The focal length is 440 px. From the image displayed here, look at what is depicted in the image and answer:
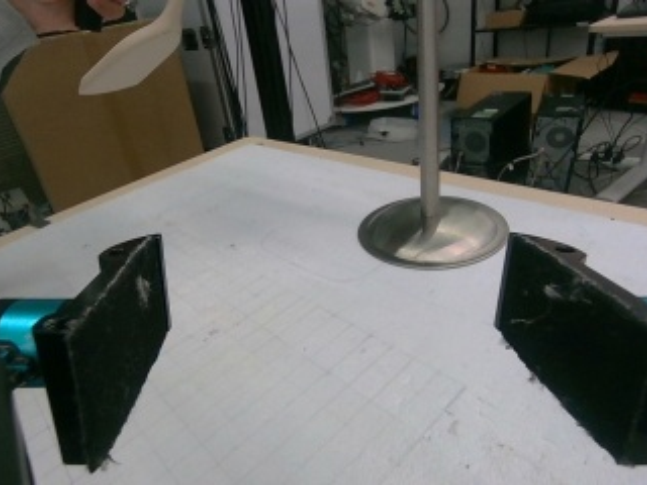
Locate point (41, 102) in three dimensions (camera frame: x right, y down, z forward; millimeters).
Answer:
(-1165, -582, 1713)

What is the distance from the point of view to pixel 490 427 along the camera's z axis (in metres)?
0.264

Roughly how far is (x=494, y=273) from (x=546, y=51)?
131.35 inches

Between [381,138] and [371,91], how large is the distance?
45.1cm

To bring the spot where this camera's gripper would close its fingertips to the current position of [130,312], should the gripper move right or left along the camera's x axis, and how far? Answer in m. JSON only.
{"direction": "left", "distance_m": 0.035}

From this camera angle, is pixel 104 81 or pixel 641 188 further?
pixel 641 188

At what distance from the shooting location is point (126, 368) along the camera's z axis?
77 mm

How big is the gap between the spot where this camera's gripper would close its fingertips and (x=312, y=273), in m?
0.314

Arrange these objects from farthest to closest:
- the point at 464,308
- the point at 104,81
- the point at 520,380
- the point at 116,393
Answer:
the point at 104,81
the point at 464,308
the point at 520,380
the point at 116,393

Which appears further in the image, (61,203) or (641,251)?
(61,203)

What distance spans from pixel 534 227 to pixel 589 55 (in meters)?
2.986

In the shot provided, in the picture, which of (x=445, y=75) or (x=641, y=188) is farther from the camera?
(x=445, y=75)

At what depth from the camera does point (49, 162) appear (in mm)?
1813

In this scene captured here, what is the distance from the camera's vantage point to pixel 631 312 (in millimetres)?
69

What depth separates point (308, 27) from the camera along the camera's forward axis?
2.551 m

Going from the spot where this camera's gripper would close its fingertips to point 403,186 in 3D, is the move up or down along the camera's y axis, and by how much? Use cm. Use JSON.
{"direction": "up", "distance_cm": 7.7}

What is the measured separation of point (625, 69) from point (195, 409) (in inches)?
112.82

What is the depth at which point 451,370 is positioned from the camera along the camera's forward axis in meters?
0.303

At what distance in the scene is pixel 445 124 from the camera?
2877mm

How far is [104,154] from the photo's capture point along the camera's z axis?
75.84 inches

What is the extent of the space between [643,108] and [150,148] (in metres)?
2.491

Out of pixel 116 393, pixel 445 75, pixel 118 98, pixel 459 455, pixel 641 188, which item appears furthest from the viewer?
pixel 445 75

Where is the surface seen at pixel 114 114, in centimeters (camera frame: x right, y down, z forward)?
(-93.7, -57.5, 188.9)

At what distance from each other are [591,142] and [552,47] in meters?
1.281

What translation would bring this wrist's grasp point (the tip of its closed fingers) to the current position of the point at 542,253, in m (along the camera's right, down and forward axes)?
(0.043, -0.004, -0.024)

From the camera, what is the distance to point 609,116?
2436 mm

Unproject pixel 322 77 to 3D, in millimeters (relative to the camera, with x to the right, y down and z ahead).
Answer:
(-11, -1021, 2727)
